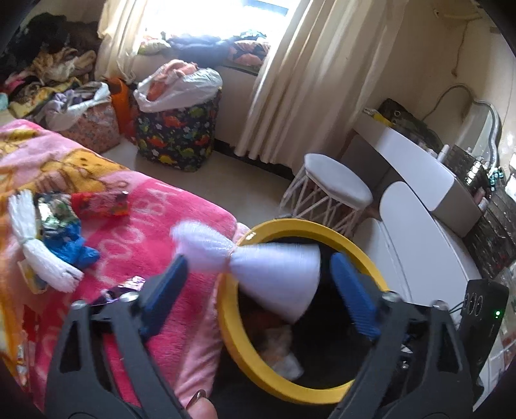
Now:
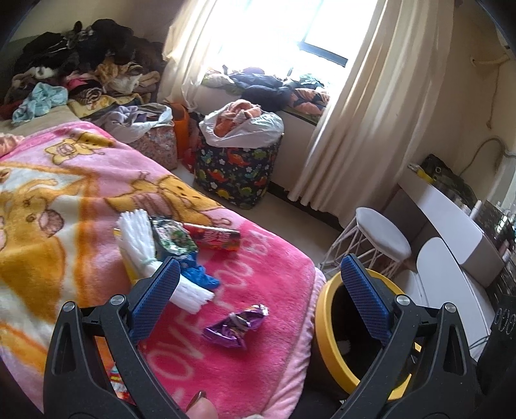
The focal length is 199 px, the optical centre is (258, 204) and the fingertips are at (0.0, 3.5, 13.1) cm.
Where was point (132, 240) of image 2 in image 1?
[15, 222]
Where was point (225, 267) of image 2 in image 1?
[113, 236]
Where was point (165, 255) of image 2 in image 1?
[44, 232]
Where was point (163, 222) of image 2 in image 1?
[50, 197]
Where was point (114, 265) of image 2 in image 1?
[17, 252]
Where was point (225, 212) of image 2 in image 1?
[126, 174]
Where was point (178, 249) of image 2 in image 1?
[57, 224]
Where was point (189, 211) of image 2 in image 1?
[86, 180]
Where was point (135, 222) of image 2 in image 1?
[19, 203]
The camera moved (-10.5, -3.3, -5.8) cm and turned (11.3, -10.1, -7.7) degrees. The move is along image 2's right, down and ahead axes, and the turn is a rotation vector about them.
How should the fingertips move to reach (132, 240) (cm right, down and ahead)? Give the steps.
Match in image 1: (15, 222)
Lens distortion: too large to triangulate
Depth by eye ≈ 18.0 cm
Right of the camera ≈ -13.5 cm
Down from the camera ≈ 3.8 cm
From the fingertips = (right, down, depth) - fingertips = (-13.5, 3.8, 18.0) - (0.0, 3.5, 13.1) = (-13.5, 0.3, 4.9) cm
Between the fingers? no
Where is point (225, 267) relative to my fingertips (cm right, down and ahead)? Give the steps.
Match in image 1: (113, 236)
Lens distortion: too large to triangulate
Depth by eye ≈ 27.7 cm
Right of the camera ≈ -4.7 cm
Down from the camera ≈ 9.1 cm
From the fingertips = (right, down, depth) - fingertips = (-4.7, 9.1, 27.7) - (0.0, 3.5, 13.1) = (-4.7, 5.6, 14.6) cm
Between the fingers? no
